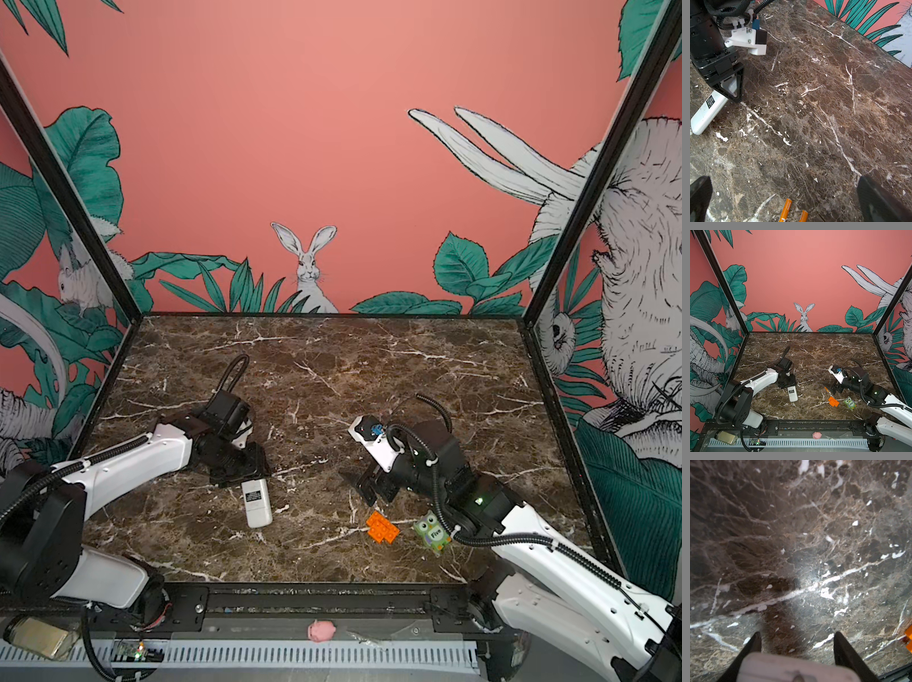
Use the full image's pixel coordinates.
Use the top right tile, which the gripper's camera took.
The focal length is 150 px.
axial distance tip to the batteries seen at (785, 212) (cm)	7.6
